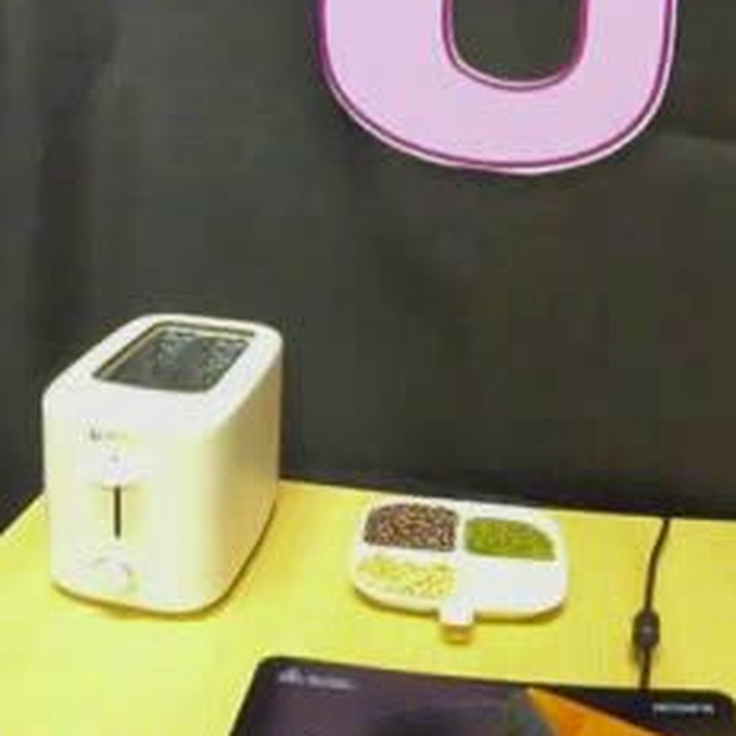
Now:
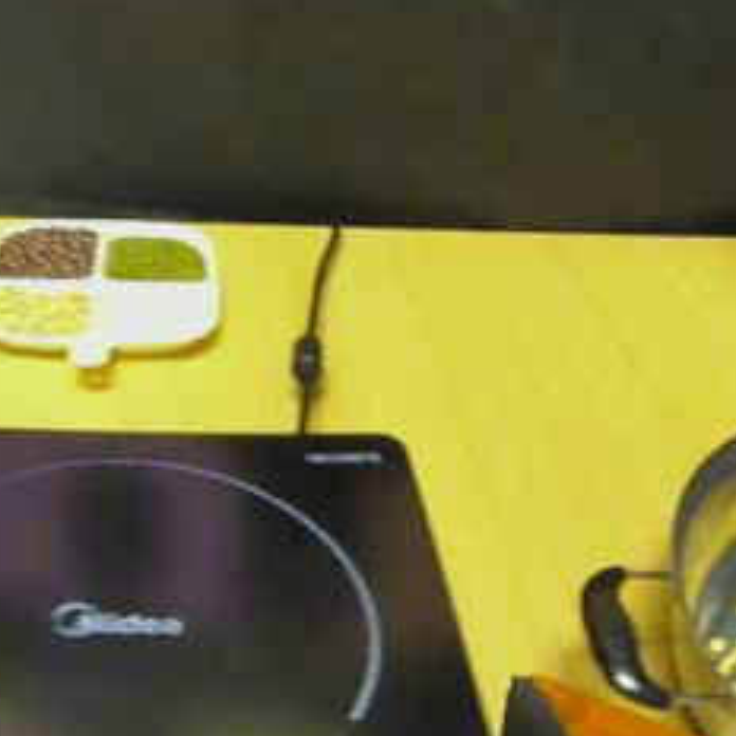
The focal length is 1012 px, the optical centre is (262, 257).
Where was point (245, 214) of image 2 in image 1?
[587, 502]
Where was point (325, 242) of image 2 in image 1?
[656, 531]
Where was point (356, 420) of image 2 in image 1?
[690, 678]
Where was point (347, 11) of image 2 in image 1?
[701, 319]
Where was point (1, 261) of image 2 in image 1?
[372, 529]
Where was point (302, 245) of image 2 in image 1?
[637, 534]
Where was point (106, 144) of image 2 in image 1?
[469, 431]
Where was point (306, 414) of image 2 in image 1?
[645, 673]
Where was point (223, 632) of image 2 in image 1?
out of view
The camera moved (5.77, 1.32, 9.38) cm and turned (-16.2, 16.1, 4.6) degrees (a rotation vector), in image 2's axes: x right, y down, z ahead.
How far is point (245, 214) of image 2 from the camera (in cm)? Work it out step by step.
Same point in image 1: (587, 502)
Lens distortion: too large to triangulate
Depth by eye ≈ 73.5 cm
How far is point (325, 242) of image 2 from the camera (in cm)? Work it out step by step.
Same point in image 1: (656, 531)
Lens distortion: too large to triangulate
Depth by eye ≈ 73.2 cm
